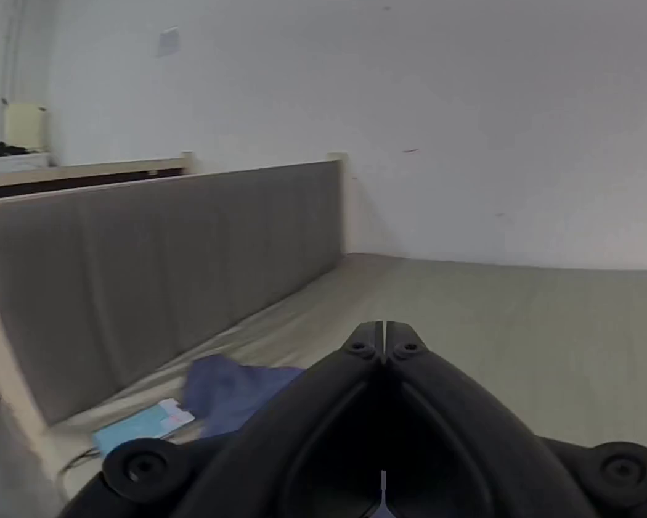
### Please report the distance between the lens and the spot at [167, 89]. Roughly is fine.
165 cm.

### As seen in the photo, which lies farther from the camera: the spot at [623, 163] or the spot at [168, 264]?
The spot at [623, 163].

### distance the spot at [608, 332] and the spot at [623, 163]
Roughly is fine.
62 cm.

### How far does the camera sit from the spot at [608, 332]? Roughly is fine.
61 cm.

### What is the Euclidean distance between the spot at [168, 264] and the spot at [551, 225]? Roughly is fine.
112 cm.

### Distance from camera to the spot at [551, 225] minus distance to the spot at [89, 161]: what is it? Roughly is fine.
-118 cm.

